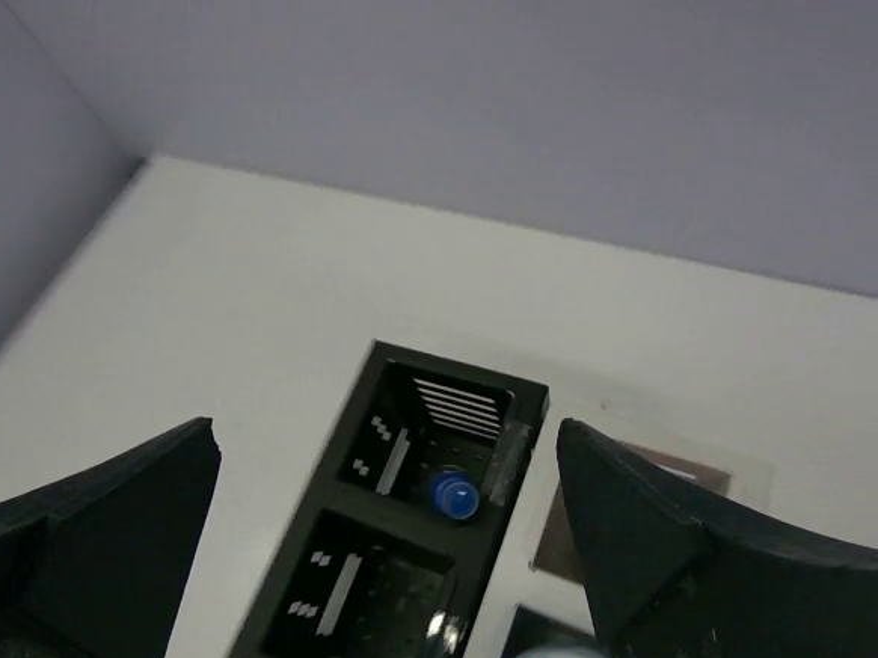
- forward gap from the jaw tips along the gripper's pointing direction to the black container located at (359, 619) (metres): 0.035
- lateral move to align with the black container located at (359, 619) (metres): 0.026 left
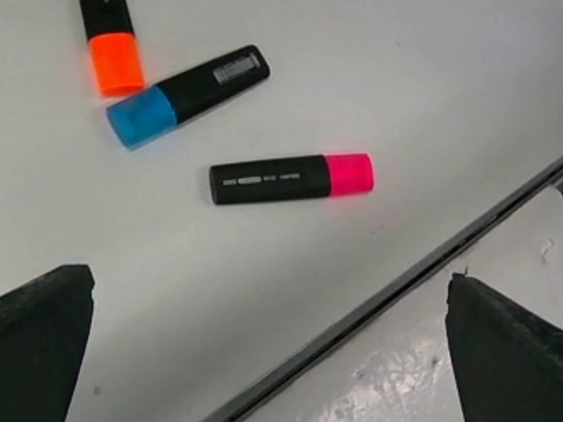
- forward gap from the jaw tips along the gripper's pointing direction to the orange-ended highlighter located at (109, 22) (metres): 0.234
- lateral move to align with the blue-ended highlighter located at (175, 100) (metres): 0.062 left
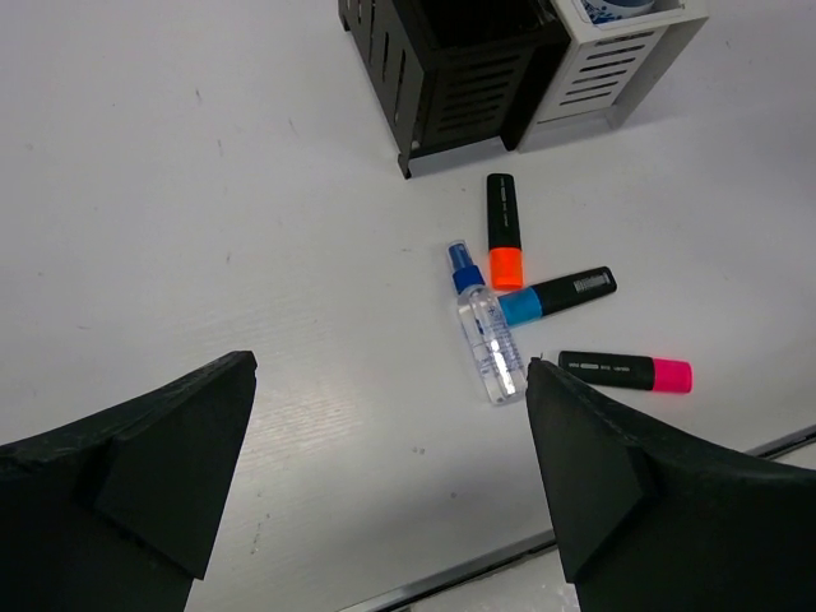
- forward gap from the jaw tips along the gripper's pointing direction to the blue-ended highlighter located at (548, 298) (metres): 0.179
- lateral move to align with the blue-ended highlighter located at (548, 298) (metres): 0.116 right
